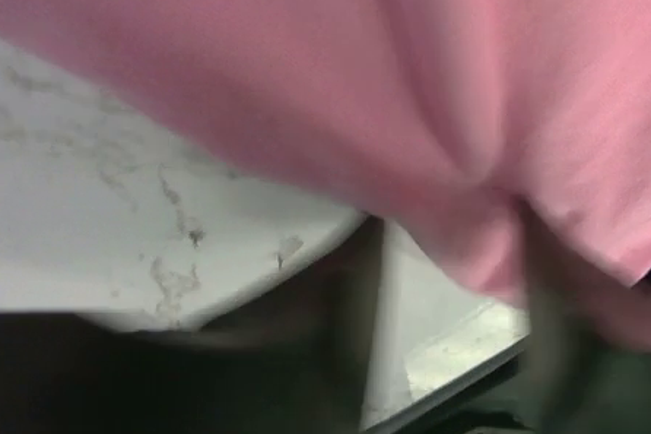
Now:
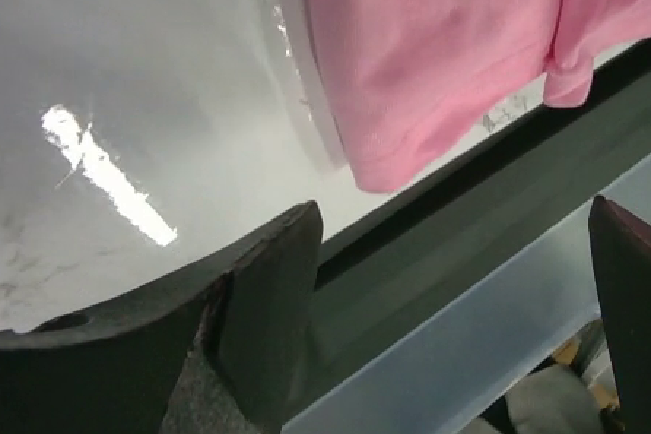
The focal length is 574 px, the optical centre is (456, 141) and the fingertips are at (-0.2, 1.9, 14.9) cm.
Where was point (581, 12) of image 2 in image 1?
out of view
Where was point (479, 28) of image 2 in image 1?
[615, 208]
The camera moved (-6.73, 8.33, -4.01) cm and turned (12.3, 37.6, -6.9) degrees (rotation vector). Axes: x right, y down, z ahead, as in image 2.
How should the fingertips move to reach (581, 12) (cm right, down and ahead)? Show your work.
Same point in image 1: out of view, so can't triangulate
Estimated depth ≈ 19.8 cm
Right of the camera = (x - centre x) · depth / focal length = (581 - 456) · 19.8 / 574 = 4.3 cm
Down from the camera = (y - centre y) · depth / focal length = (12 - 141) · 19.8 / 574 = -4.4 cm
Offset = (right, down, depth) - fingertips = (4.3, -4.4, 19.8) - (-0.2, 1.9, 14.9) = (4.5, -6.3, 4.9) cm
Would the fingertips close on that exact spot? no
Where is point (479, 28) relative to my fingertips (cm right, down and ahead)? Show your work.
Same point in image 1: (615, 208)
Lens distortion: small
Without the rotation = (615, 208) rotated by (-12.3, -37.6, 6.9) degrees = (201, 345)
Shift in y = 345 - 28 = 317 px
Pixels from centre = 345 - 141 = 204 px
Depth = (focal length · move down - pixels from centre · move ahead) / shift = (574 · 8.33 - 204 · (-4.01)) / 317 = (4781.42 - (-818.04)) / 317 = 5599.46 / 317 = 17.7 cm
Right of the camera = (x - centre x) · depth / focal length = (479 - 456) · 17.7 / 574 = 0.7 cm
Down from the camera = (y - centre y) · depth / focal length = (28 - 141) · 17.7 / 574 = -3.5 cm
Offset = (right, down, depth) - fingertips = (0.7, -3.5, 17.7) - (-0.2, 1.9, 14.9) = (0.9, -5.4, 2.8) cm
Would the fingertips close on that exact spot? no
